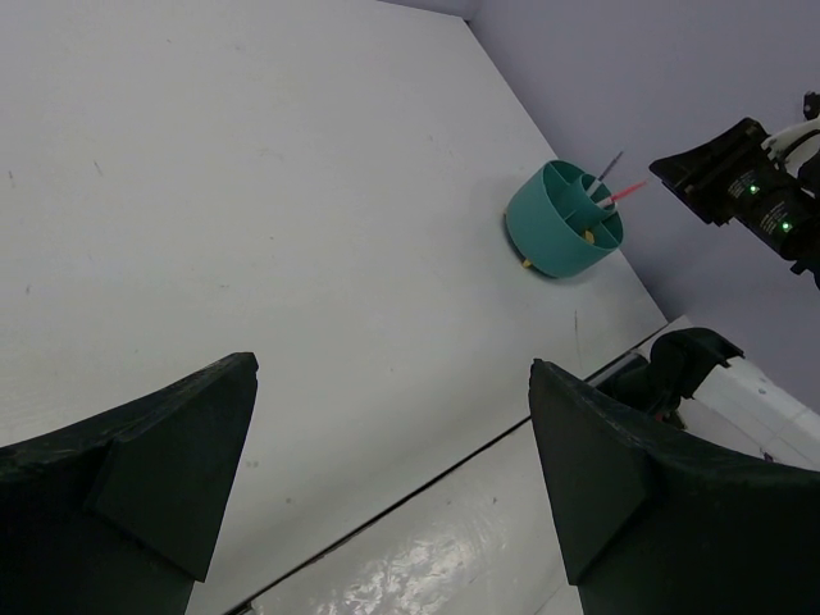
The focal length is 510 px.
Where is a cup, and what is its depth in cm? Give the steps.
Location: (538, 242)
Edges: (521, 256), (605, 186)
Size in pixels = √((605 − 521)² + (256 − 186)²) = 109 px
Physical size ≈ 15.0 cm
Depth = focal length × physical size / size in pixels = 510 × 15.0 / 109 = 70.2 cm
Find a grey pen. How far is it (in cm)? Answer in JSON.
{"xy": [611, 165], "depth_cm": 86.8}
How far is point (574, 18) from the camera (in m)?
0.862
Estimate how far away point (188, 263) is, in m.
0.444
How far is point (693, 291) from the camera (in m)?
0.837
